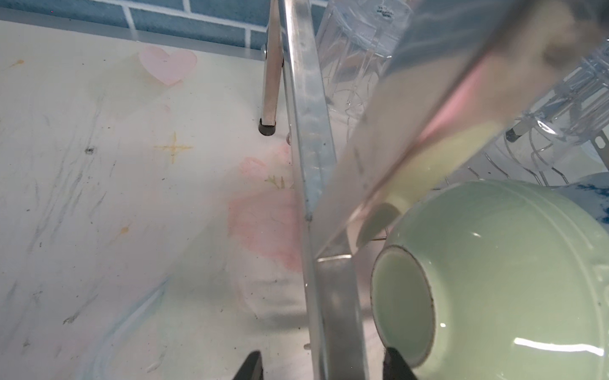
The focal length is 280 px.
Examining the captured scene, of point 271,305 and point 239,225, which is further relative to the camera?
point 239,225

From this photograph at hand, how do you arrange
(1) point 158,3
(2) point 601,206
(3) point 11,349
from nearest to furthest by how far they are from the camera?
(2) point 601,206 < (3) point 11,349 < (1) point 158,3

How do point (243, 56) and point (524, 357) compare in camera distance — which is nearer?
point (524, 357)

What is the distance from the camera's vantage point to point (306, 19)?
125mm

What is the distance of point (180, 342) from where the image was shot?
19.4cm

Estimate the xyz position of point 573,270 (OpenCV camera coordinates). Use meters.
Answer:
(0.091, 0.025, 0.090)

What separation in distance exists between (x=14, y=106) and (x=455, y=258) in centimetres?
33.7

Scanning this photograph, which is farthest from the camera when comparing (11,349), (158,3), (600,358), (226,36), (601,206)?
(226,36)

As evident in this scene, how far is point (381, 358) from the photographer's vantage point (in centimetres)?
20.9

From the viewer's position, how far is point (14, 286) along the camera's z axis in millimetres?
193

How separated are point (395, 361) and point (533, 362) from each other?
0.048 metres

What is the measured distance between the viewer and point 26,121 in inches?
9.60

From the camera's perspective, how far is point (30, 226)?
210 mm

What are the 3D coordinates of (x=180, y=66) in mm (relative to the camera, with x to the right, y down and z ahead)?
(-123, -116, 297)

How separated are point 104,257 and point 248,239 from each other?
99 millimetres

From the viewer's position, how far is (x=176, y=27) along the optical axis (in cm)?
33.2

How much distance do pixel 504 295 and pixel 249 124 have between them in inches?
9.58

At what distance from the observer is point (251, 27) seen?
33.3cm

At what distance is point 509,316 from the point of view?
9.2 centimetres

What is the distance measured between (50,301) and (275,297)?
14.5 cm

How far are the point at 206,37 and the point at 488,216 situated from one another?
34.7 cm

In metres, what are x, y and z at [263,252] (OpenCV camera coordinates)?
(-0.032, 0.047, 0.230)

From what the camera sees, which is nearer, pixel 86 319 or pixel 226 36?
pixel 86 319
